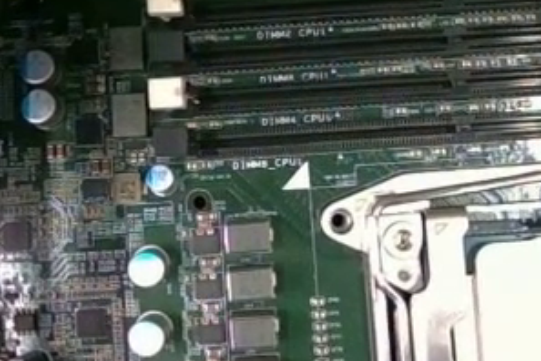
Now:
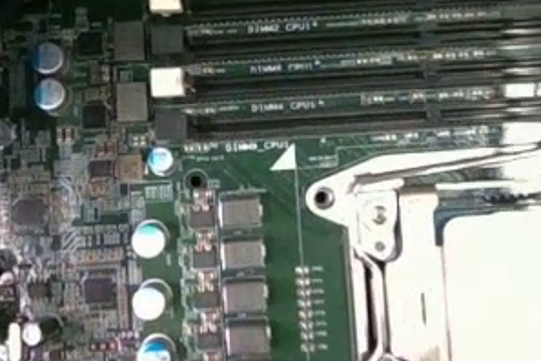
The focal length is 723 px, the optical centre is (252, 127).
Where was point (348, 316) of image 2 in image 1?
[369, 353]
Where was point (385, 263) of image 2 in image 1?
[410, 294]
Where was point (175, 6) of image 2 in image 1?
[175, 9]
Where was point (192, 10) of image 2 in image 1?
[194, 14]
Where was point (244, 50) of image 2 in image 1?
[253, 57]
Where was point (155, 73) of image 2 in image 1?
[153, 83]
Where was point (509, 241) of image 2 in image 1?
out of view
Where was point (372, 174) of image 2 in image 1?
[395, 194]
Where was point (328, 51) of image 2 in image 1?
[345, 59]
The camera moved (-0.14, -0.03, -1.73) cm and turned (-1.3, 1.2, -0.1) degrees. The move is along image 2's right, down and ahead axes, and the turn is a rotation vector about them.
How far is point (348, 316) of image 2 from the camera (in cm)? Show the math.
Same point in image 1: (369, 353)
Lens distortion: small
Corrected for the turn = (369, 353) rotated by (1.3, -1.2, 0.1) degrees = (352, 335)
Shift in y = 335 - 316 = 19 px
Pixels from centre = 335 - 127 = 208 px
Depth = (focal length * move down - pixels from centre * move ahead) / shift = (723 * (-0.03) - 208 * (-1.73)) / 19 = (-21.69 - (-359.84)) / 19 = 338.15 / 19 = 17.8 cm
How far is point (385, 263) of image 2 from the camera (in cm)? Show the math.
Same point in image 1: (410, 294)
Lens distortion: small
Corrected for the turn = (410, 294) rotated by (1.3, -1.2, 0.1) degrees = (393, 276)
Shift in y = 276 - 263 = 13 px
Pixels from centre = 276 - 127 = 149 px
Depth = (focal length * move down - pixels from centre * move ahead) / shift = (723 * (-0.03) - 149 * (-1.73)) / 13 = (-21.69 - (-257.77)) / 13 = 236.08 / 13 = 18.2 cm
